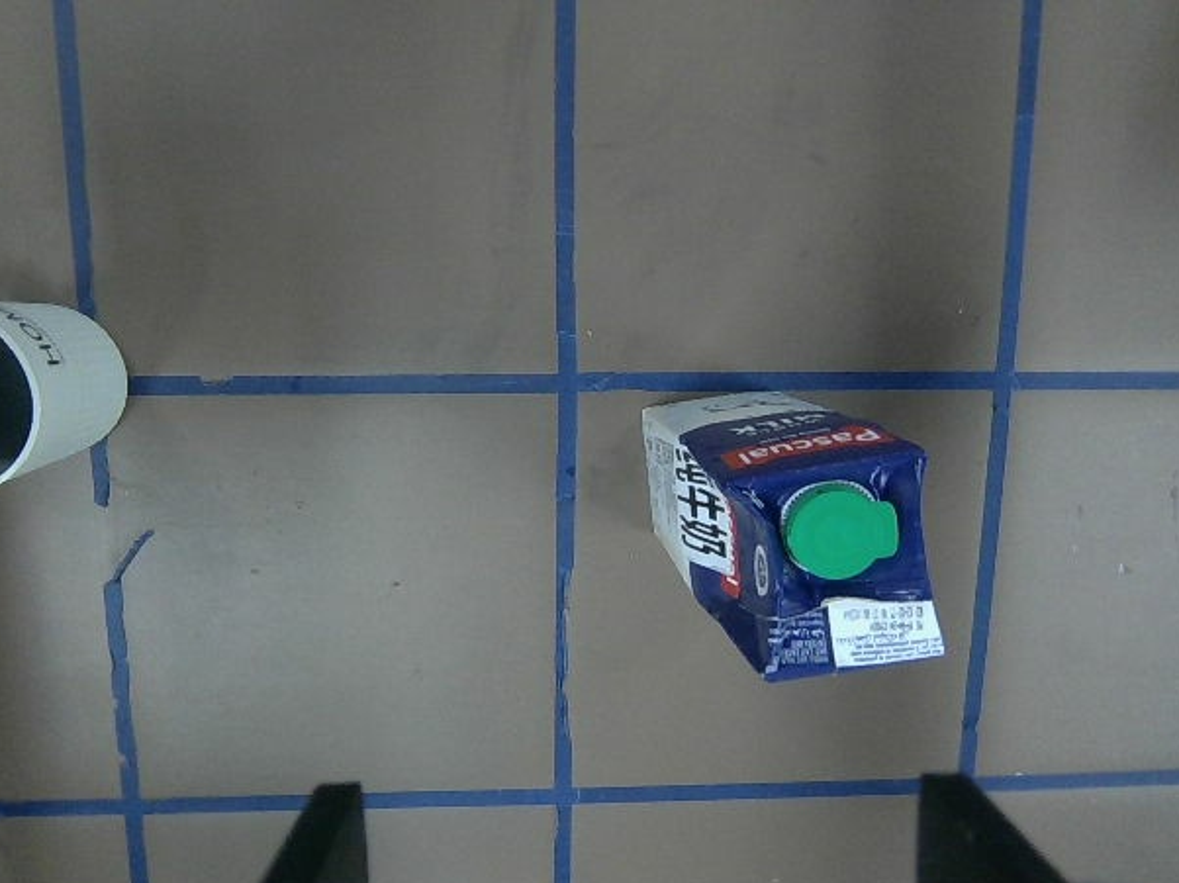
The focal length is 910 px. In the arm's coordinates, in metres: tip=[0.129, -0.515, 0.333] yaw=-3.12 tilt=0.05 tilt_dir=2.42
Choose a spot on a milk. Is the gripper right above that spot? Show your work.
Milk: at (800, 539)
Spot straight below the gripper: (568, 497)
Offset right in the picture ≈ 0.070 m
Offset up in the picture ≈ 0.015 m, after correcting for the viewing angle (in raw pixels, the point is below the landing spot)
Picture right, in the arm's axes = (cos(yaw), sin(yaw)) = (cos(-3.12), sin(-3.12)) = (-1.000, -0.022)
Picture up, in the arm's axes = (-sin(yaw), cos(yaw)) = (0.022, -1.000)
Move = offset right · picture right + offset up · picture up = 0.070 · (-1.000, -0.022) + 0.015 · (0.022, -1.000) = (-0.070, -0.017) m
Target = tip + move = (0.129, -0.515) + (-0.070, -0.017) = (0.059, -0.532) m
Distance to move = √((-0.070)² + (-0.017)²) = 0.072 m
Lined up (within 0.02 m)? 0.072 ≥ 0.02, so no
